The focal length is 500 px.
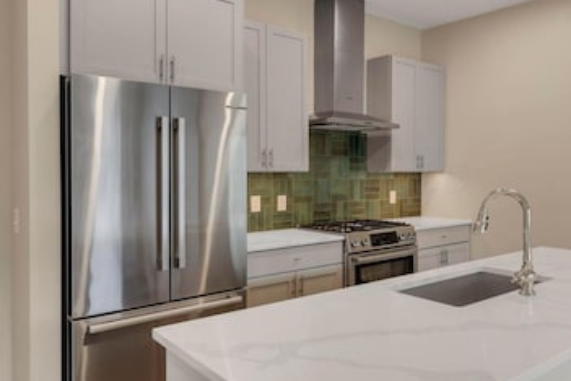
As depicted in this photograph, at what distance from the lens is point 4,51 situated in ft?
9.17

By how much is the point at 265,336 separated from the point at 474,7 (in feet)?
12.4

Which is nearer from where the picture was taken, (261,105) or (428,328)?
(428,328)

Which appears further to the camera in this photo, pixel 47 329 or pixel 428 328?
pixel 47 329

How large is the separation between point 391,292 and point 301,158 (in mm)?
2041

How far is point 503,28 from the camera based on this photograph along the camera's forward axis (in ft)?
13.5

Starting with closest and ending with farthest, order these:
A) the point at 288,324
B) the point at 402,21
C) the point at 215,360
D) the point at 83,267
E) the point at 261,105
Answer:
the point at 215,360 < the point at 288,324 < the point at 83,267 < the point at 261,105 < the point at 402,21

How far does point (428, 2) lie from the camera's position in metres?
4.08

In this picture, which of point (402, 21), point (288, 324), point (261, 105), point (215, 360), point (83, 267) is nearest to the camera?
point (215, 360)

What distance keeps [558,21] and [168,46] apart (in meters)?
3.02

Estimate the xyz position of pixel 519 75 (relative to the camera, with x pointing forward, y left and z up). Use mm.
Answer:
(4003, -2024, 991)

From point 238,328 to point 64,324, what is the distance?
1.35 m

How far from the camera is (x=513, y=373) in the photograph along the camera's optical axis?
3.53 ft

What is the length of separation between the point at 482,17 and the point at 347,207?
7.01 feet

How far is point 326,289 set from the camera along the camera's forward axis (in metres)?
3.42

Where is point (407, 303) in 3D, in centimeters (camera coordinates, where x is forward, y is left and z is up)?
(168, -43, -39)

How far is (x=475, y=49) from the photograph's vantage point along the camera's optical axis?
436 centimetres

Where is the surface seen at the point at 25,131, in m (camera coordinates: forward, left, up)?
(2.47, 1.15, 0.27)

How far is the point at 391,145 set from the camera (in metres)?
4.29

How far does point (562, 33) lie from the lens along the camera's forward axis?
12.1 ft

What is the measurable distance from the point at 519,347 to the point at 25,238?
2.18 meters

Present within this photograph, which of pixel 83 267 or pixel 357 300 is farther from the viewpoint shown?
pixel 83 267

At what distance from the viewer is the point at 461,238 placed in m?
4.35
